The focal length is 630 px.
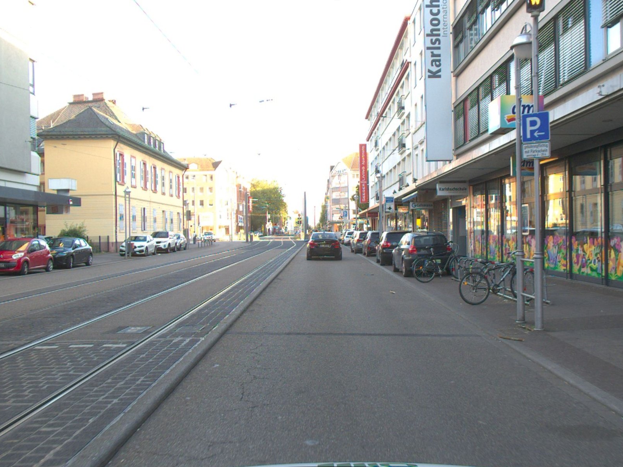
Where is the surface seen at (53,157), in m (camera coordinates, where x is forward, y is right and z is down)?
(50.54, -20.43, -5.71)

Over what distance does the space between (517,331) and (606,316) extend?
193cm

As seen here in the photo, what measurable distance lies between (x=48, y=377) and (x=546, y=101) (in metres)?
15.5

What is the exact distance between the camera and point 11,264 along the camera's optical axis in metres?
25.9

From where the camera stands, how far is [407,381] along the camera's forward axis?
6544mm

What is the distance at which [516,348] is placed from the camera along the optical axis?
27.5 ft

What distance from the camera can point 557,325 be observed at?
32.1 feet

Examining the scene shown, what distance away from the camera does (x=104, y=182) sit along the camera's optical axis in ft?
166

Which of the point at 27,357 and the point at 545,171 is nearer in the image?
the point at 27,357

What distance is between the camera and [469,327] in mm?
10215

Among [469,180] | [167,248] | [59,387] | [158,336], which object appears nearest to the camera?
[59,387]

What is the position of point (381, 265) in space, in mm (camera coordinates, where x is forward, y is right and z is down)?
(27784, 3110, 1356)

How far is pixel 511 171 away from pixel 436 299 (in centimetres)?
543

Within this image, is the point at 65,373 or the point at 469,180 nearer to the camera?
the point at 65,373

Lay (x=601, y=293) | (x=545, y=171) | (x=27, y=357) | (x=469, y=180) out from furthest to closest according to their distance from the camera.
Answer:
(x=469, y=180)
(x=545, y=171)
(x=601, y=293)
(x=27, y=357)

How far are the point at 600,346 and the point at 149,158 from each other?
188ft

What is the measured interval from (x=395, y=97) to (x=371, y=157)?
82.2 feet

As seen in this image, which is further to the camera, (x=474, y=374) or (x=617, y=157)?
(x=617, y=157)

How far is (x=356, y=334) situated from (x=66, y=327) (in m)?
4.64

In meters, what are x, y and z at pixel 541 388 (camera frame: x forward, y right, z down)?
(6.27, 2.31, 1.49)

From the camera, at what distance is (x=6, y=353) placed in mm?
8170

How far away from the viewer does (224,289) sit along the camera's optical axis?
16.6m

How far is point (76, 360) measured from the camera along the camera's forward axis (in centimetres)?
748
